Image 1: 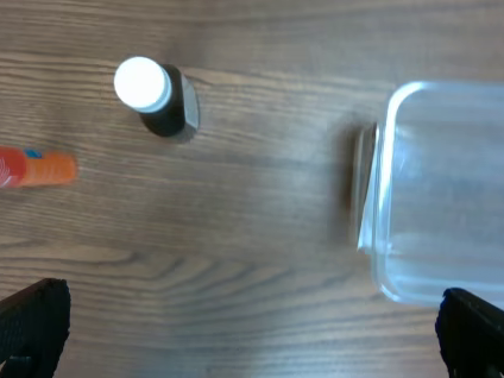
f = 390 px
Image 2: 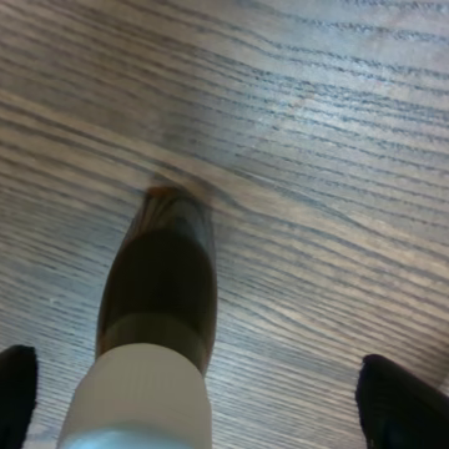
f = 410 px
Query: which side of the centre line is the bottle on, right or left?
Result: left
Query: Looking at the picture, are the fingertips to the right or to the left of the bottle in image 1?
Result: right
